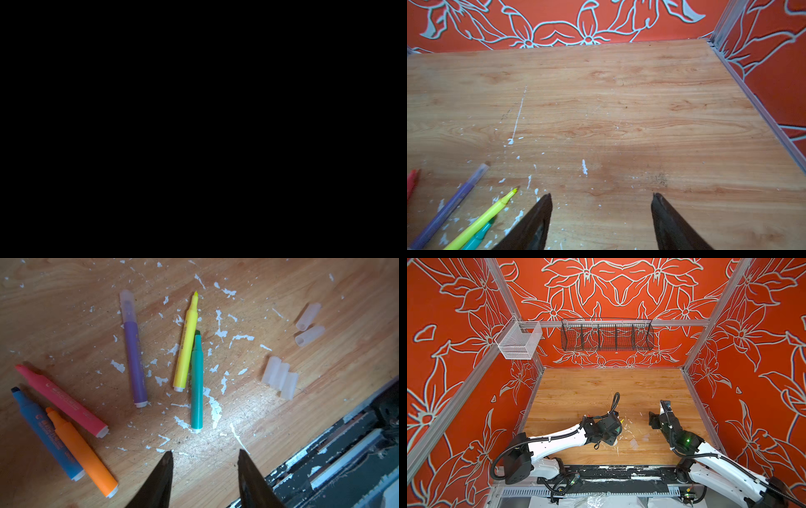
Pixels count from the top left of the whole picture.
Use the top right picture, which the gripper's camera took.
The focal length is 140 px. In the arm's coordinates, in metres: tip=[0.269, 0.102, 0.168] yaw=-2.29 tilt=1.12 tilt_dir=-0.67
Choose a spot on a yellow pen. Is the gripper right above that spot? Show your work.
Yellow pen: pixel (487, 218)
Spot straight below the gripper: (610, 219)
Gap right in the image ≈ -0.193 m
Gap up in the image ≈ 0.002 m
Image right, in the arm's axes = (cos(yaw), sin(yaw)) = (cos(-2.29), sin(-2.29)) = (-0.659, -0.752)
Image up, in the arm's axes = (-sin(yaw), cos(yaw)) = (0.752, -0.659)
Move = gap right × image right + gap up × image up = -0.193 × (-0.659, -0.752) + 0.002 × (0.752, -0.659) = (0.129, 0.144) m
Goal = tip + move = (0.269, 0.102) + (0.129, 0.144) = (0.398, 0.246) m
Distance to move = √(0.129² + 0.144²) = 0.193 m
Lined up (within 0.02 m)? 0.193 ≥ 0.02, so no
